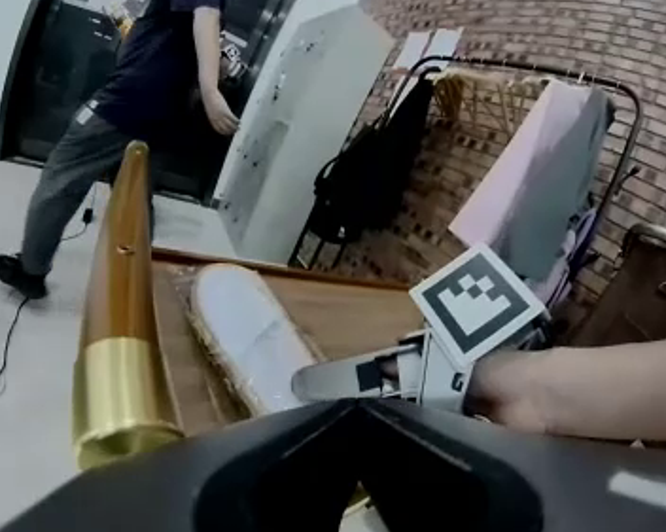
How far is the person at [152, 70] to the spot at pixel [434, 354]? 105cm
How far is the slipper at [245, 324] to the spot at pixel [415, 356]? 16cm
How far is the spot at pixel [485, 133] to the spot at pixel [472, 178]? 22cm
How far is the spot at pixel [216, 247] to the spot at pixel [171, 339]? 173cm
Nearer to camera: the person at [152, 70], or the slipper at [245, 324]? The slipper
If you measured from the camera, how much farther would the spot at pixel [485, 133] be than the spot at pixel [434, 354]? 94cm
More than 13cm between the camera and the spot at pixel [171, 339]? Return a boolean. True
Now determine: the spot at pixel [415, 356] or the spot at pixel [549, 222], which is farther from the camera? The spot at pixel [549, 222]
